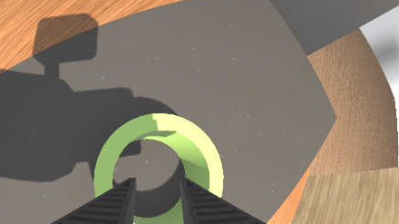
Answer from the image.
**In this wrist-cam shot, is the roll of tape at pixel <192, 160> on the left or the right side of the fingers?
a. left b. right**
b

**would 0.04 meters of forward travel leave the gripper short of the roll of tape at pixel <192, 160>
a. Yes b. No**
a

